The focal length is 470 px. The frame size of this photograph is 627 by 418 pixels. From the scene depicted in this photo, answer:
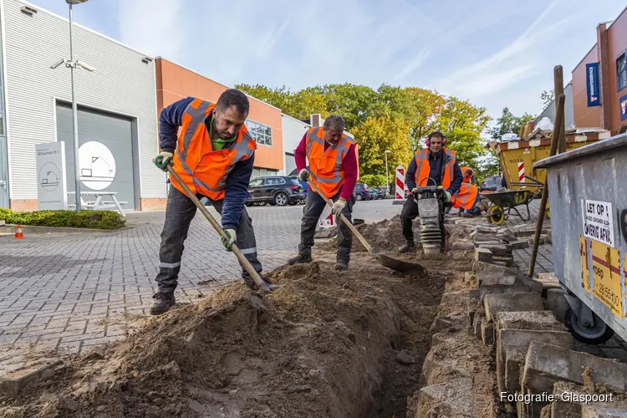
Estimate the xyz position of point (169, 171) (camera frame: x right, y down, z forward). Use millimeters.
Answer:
(-1120, -289, 3633)

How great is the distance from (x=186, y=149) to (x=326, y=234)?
5.69 meters

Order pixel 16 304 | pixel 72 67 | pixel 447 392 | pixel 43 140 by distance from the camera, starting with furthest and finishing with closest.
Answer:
pixel 43 140, pixel 72 67, pixel 16 304, pixel 447 392

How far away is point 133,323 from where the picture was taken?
336cm

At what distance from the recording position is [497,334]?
2334mm

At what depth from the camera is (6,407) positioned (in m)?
1.91

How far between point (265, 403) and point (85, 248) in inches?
294

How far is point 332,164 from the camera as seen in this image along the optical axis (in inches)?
210

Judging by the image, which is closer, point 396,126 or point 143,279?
point 143,279

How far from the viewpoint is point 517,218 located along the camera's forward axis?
39.0 feet

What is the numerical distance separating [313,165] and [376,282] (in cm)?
170

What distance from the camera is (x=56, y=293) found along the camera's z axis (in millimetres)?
4516

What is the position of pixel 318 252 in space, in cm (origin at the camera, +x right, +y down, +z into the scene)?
(7, 67, 729)

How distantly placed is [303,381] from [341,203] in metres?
3.02

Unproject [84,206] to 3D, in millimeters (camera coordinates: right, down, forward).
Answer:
(-8562, -109, 17453)

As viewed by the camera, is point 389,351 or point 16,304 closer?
point 389,351

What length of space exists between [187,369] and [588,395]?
158 cm

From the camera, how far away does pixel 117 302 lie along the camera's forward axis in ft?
13.4

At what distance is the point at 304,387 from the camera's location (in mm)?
2207

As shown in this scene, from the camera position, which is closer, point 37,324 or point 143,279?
point 37,324

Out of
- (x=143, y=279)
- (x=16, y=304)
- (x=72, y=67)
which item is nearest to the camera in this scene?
(x=16, y=304)

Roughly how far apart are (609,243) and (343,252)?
3.27 m

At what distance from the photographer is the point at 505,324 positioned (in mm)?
2150
